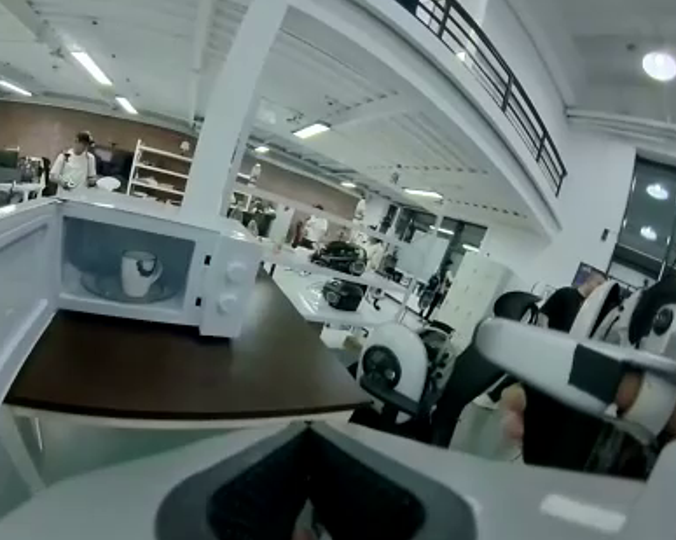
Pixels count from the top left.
Between the spot at (477, 91) and the white cup at (137, 271), the lens is nearest to the white cup at (137, 271).
In this image, the spot at (531, 278) is behind the spot at (297, 264) by roughly 7.6ft.
Between the spot at (343, 200) and the spot at (220, 214), the one that comes first in depth is the spot at (220, 214).
Depth-wise, of the spot at (430, 266) and the spot at (360, 84), the nearer is the spot at (360, 84).
Straight-line distance, the spot at (343, 200) to the white cup at (137, 271): 17.4ft.
Measured in 3D, the distance from the spot at (360, 84) to the spot at (531, 278) is 13.6ft.
